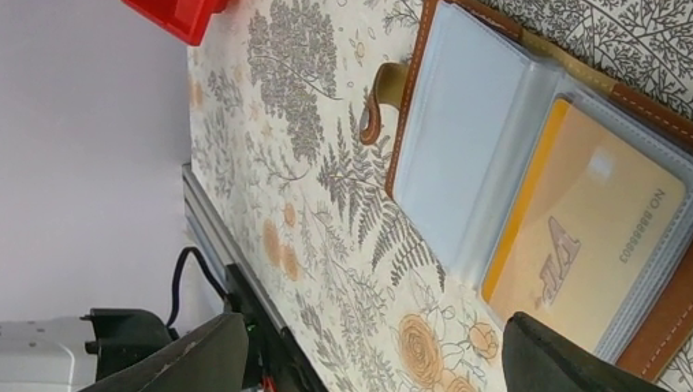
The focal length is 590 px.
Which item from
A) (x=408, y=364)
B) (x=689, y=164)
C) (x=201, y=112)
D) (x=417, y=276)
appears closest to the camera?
(x=689, y=164)

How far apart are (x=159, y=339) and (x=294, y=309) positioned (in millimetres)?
110

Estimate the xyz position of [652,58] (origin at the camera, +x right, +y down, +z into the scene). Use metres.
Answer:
(0.087, -0.039, 0.167)

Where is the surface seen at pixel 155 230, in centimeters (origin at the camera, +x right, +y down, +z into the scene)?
(-24.5, 4.5, 76.9)

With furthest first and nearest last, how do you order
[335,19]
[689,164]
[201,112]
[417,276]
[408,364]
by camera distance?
1. [201,112]
2. [335,19]
3. [408,364]
4. [417,276]
5. [689,164]

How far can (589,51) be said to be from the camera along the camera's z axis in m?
0.19

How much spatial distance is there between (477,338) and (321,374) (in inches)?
7.88

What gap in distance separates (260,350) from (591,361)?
450mm

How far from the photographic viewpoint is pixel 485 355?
0.25 m

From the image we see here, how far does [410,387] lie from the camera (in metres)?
0.31

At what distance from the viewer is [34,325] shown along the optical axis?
0.44m

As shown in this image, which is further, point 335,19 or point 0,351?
point 0,351

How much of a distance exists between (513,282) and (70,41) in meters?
0.57

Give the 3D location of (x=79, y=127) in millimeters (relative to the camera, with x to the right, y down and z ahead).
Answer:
(-291, -73, 669)

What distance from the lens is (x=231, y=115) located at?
53.5cm

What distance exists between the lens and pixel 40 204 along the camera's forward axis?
27.06 inches

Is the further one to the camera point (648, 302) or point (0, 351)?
point (0, 351)

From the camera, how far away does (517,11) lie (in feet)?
0.70

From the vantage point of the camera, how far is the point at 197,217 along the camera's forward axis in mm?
713

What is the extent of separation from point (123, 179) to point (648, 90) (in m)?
0.65

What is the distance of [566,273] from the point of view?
188 mm

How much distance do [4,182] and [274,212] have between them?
1.202 feet
